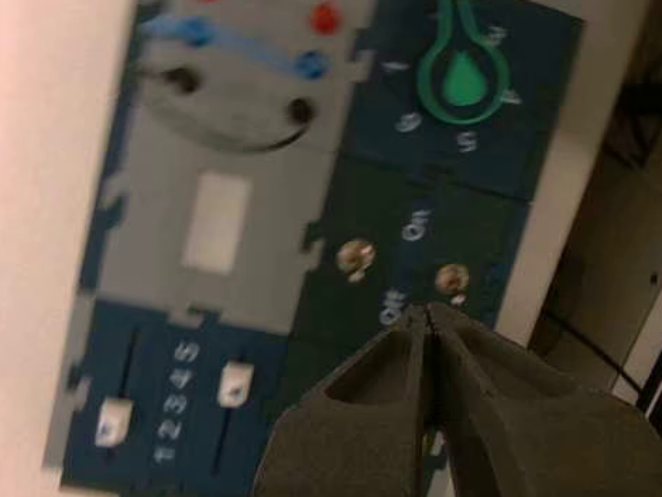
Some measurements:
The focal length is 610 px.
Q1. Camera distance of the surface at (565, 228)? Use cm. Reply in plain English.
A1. Seen from the camera, the surface at (565, 228) lies at a depth of 41.8 cm.

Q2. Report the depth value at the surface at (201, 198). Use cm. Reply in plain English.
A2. The surface at (201, 198) has a depth from the camera of 31.6 cm.

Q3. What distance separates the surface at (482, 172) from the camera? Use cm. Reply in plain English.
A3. The range from the camera to the surface at (482, 172) is 31.8 cm.

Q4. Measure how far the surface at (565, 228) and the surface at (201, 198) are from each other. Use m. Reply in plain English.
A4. A string stretched from the surface at (565, 228) to the surface at (201, 198) would measure 0.252 m.

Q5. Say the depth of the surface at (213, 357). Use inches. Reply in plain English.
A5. The distance between the lens and the surface at (213, 357) is 13.1 in.

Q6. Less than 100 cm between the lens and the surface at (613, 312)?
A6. yes

